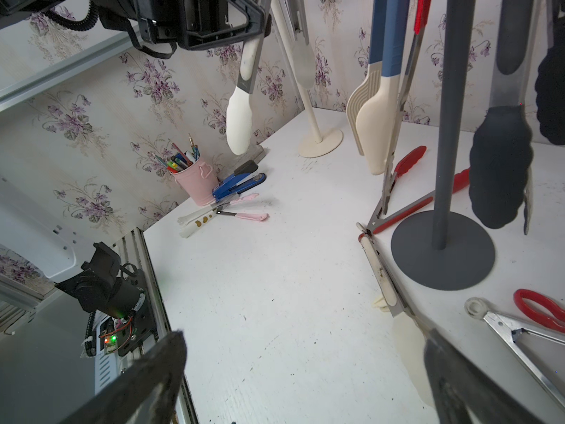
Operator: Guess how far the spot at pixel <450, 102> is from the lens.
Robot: Approx. 20.8 cm.
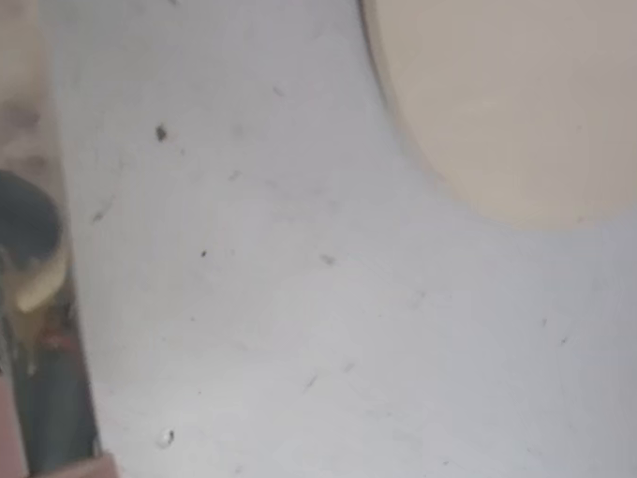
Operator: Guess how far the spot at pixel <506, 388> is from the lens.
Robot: Approx. 18.8 cm.
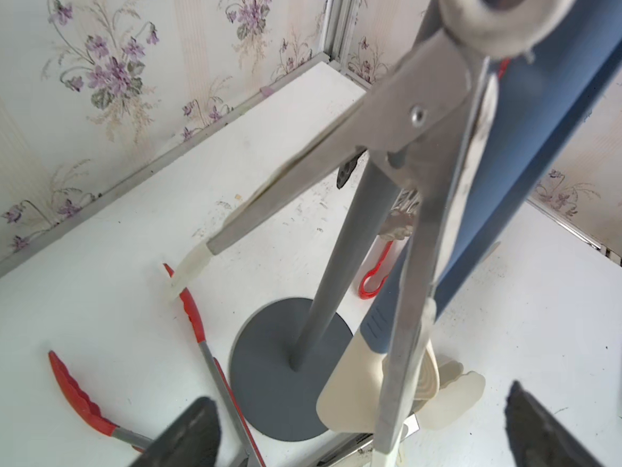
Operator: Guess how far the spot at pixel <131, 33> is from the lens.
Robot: Approx. 41.4 cm.
